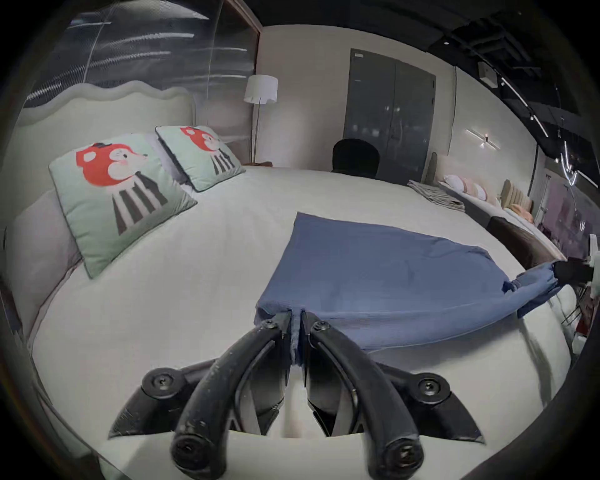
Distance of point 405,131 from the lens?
About 2077mm
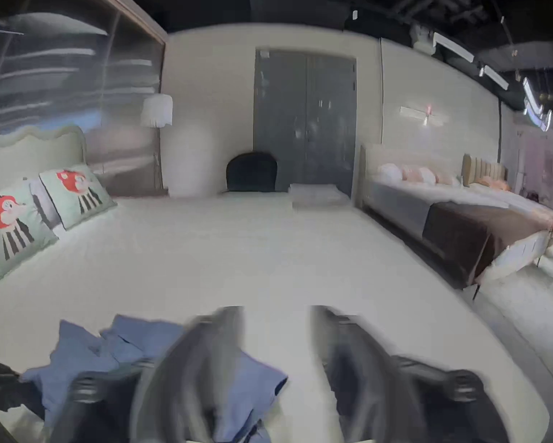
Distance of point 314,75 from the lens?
About 2316mm
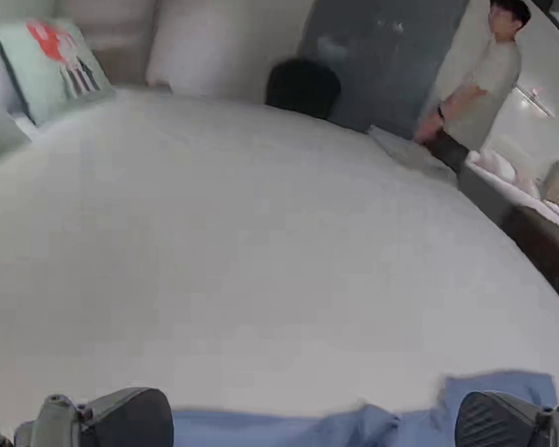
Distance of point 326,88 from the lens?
About 1723mm
